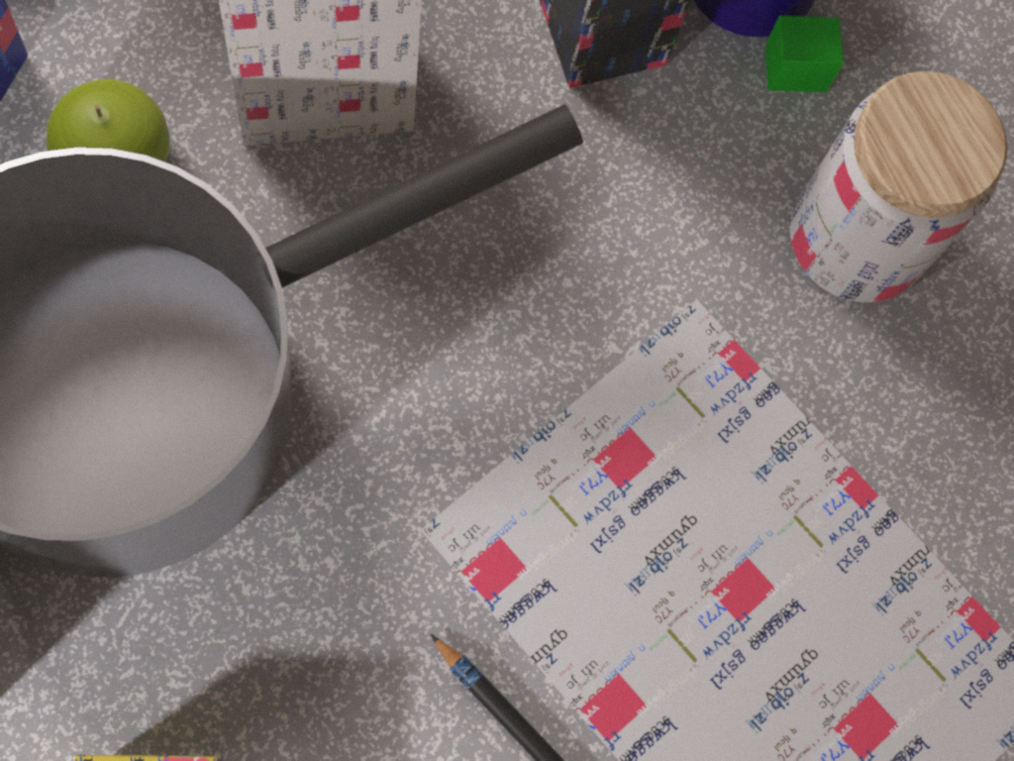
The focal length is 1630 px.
Between the jar and the block at (803, 54), the more distant from the lens is the block.
The jar is roughly 8 cm across.
The estimated width of the block at (803, 54) is 5 cm.
distance from the block at (803, 54) to the pot at (167, 343) is roughly 40 cm
